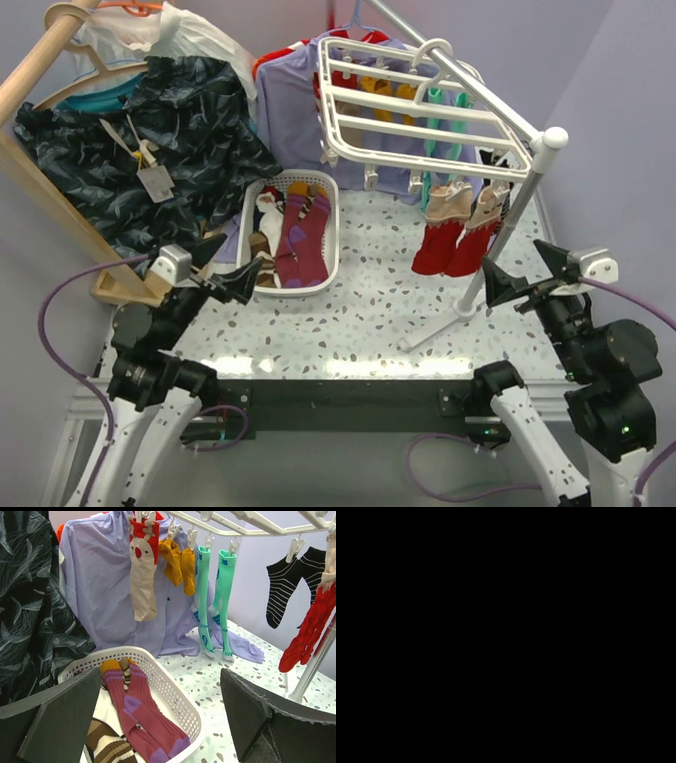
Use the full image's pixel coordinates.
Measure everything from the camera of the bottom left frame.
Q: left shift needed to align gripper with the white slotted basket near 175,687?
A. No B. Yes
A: A
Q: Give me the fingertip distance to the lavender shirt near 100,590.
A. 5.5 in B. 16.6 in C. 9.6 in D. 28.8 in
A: B
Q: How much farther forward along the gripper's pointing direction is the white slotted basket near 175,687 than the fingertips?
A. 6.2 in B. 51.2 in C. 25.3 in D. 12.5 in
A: A
